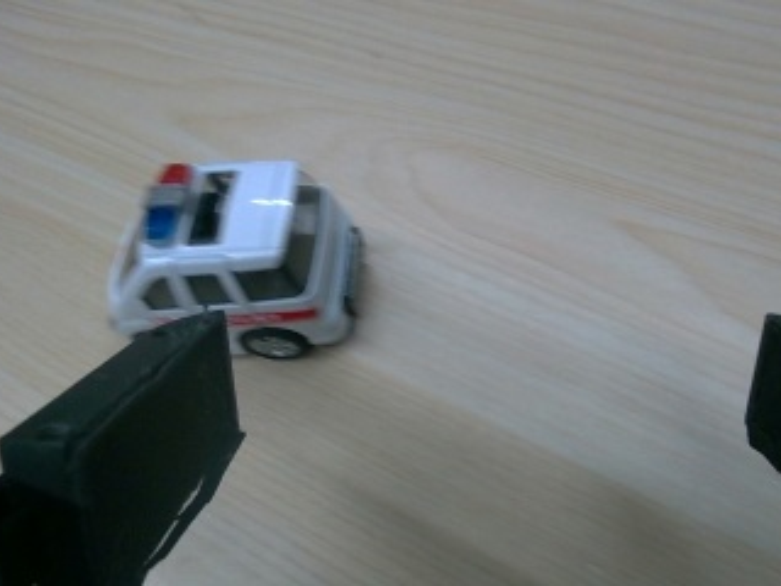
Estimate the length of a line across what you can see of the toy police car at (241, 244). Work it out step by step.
True size ≈ 3.9 cm
Opposite edges: (229, 322), (254, 163)
Size in pixels = √((254 − 229)² + (322 − 163)²) = 161 px
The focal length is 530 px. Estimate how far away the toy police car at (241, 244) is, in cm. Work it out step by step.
Distance from the camera = focal length × true size / size in pixels = 530 × 3.9 / 161 = 12.8 cm
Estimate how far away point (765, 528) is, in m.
0.113
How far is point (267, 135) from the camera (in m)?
0.184
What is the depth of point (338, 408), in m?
0.134
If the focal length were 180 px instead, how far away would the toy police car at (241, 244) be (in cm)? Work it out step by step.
Distance from the camera = focal length × true size / size in pixels = 180 × 3.9 / 161 = 4.4 cm
